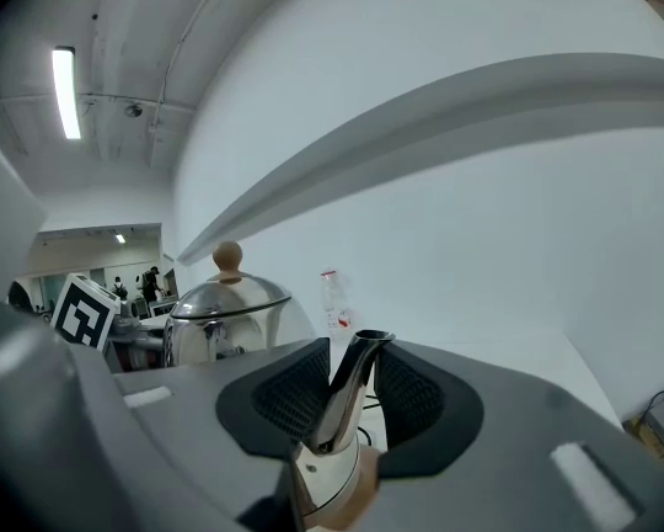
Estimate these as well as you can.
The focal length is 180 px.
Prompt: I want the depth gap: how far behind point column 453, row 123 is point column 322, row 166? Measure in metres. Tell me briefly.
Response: Just about 0.299 m.

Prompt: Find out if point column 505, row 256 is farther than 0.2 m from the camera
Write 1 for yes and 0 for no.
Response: 1

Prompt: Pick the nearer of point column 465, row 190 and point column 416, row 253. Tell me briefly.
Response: It looks like point column 465, row 190 is nearer.

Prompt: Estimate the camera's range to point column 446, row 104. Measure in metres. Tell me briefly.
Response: Roughly 0.325 m.

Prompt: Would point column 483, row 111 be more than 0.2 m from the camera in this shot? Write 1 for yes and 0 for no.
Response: 1

